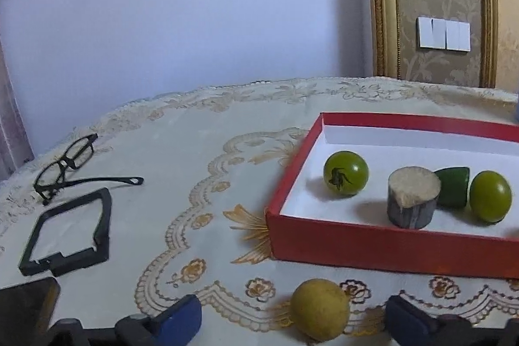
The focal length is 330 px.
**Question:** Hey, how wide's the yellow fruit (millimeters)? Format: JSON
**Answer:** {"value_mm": 29}

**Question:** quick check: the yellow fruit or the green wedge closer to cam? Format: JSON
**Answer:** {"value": "yellow fruit"}

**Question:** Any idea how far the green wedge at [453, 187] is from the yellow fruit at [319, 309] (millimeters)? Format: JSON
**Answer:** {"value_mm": 138}

